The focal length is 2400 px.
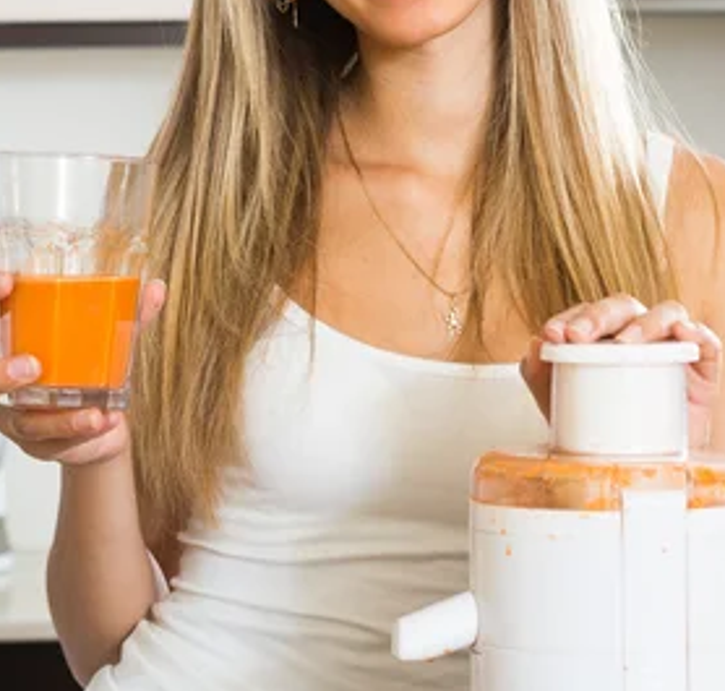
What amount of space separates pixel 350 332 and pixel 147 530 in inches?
8.8

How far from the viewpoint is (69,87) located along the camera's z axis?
301 centimetres

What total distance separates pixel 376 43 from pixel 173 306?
24 centimetres

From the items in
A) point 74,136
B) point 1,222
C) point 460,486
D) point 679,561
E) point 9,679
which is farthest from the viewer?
point 74,136

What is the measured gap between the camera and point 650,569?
106cm

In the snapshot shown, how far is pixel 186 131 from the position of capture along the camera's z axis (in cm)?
175

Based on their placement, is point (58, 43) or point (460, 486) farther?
point (58, 43)

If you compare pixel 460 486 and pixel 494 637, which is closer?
pixel 494 637

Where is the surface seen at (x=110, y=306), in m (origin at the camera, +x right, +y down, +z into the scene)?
(-0.13, -0.02, 1.27)

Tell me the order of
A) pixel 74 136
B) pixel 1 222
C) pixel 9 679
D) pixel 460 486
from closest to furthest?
pixel 1 222 < pixel 460 486 < pixel 9 679 < pixel 74 136

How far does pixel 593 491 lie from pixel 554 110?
64 centimetres

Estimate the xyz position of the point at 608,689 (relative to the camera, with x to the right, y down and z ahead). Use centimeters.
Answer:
(11, 15, 106)

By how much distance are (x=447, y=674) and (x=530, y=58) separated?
1.40 ft

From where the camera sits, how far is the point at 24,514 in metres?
3.05

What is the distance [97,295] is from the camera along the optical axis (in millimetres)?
1255

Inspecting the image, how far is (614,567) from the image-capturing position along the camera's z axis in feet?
3.48

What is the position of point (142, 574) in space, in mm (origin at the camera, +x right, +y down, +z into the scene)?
(-157, 163, 1709)

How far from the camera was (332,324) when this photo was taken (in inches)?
65.7

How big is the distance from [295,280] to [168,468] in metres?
0.16

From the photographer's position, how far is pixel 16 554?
3001 mm

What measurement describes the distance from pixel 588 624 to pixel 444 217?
676mm

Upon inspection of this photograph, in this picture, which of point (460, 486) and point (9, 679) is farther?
point (9, 679)

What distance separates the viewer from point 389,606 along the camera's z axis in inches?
63.1
